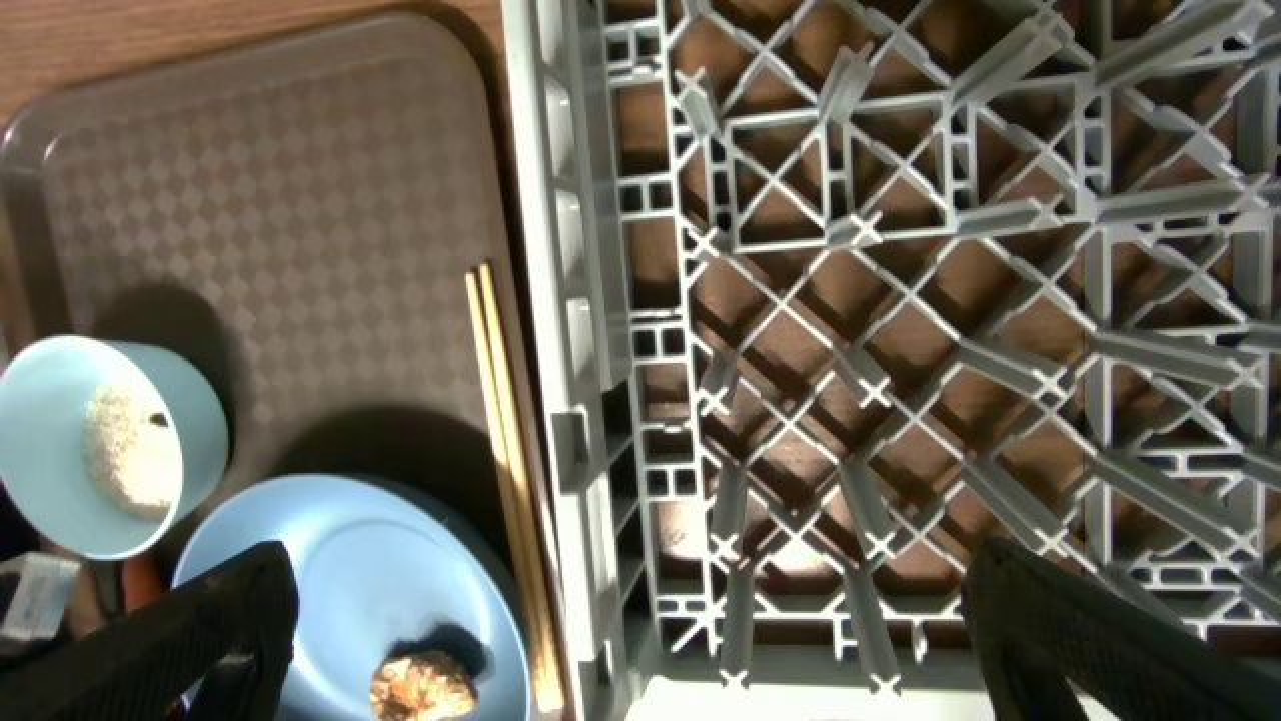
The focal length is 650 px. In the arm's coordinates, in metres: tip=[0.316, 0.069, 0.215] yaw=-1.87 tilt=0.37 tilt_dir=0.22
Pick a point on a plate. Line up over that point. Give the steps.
Plate: pixel (403, 577)
Spot straight below the gripper: (720, 389)
Gap right in the picture ≈ -0.176 m
Gap up in the picture ≈ -0.118 m
Picture right, in the arm's axes = (cos(yaw), sin(yaw)) = (cos(-1.87), sin(-1.87)) = (-0.295, -0.956)
Picture up, in the arm's axes = (-sin(yaw), cos(yaw)) = (0.956, -0.295)
Move = gap right * picture right + gap up * picture up = -0.176 * (-0.295, -0.956) + (-0.118) * (0.956, -0.295) = (-0.061, 0.203) m
Goal = tip + move = (0.316, 0.069) + (-0.061, 0.203) = (0.255, 0.272) m
Length of the move = sqrt((-0.061)^2 + 0.203^2) = 0.212 m
Lined up to begin with (within 0.02 m)? 0.212 >= 0.02, so no
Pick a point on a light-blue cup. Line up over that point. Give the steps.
Light-blue cup: pixel (55, 373)
Spot straight below the gripper: (720, 389)
Gap right in the picture ≈ -0.356 m
Gap up in the picture ≈ -0.003 m
Picture right, in the arm's axes = (cos(yaw), sin(yaw)) = (cos(-1.87), sin(-1.87)) = (-0.295, -0.956)
Picture up, in the arm's axes = (-sin(yaw), cos(yaw)) = (0.956, -0.295)
Move = gap right * picture right + gap up * picture up = -0.356 * (-0.295, -0.956) + (-0.003) * (0.956, -0.295) = (0.102, 0.341) m
Goal = tip + move = (0.316, 0.069) + (0.102, 0.341) = (0.418, 0.410) m
Length of the move = sqrt(0.102^2 + 0.341^2) = 0.356 m
Lined up to begin with (within 0.02 m)? 0.356 >= 0.02, so no
